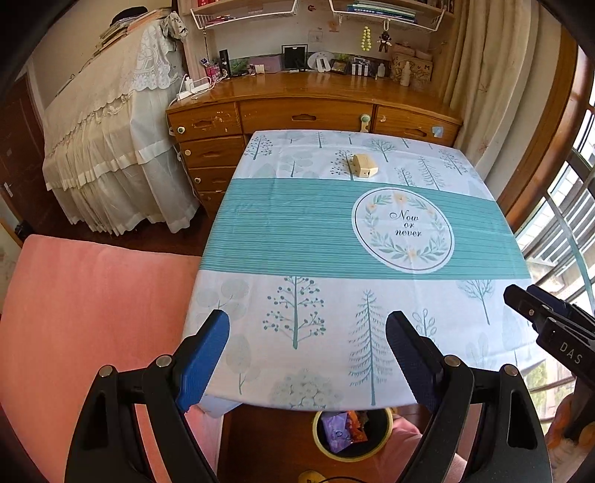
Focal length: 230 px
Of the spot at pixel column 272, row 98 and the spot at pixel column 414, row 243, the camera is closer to the spot at pixel column 414, row 243.
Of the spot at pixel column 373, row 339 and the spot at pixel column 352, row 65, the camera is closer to the spot at pixel column 373, row 339.
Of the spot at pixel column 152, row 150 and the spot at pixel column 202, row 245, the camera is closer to the spot at pixel column 152, row 150.
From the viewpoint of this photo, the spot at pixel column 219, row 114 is 0.729 metres away.
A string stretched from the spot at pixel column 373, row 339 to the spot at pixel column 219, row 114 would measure 0.909 metres.
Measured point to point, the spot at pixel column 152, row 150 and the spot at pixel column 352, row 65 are 1.042 metres apart.
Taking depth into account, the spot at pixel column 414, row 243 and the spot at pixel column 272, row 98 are 0.689 metres apart.
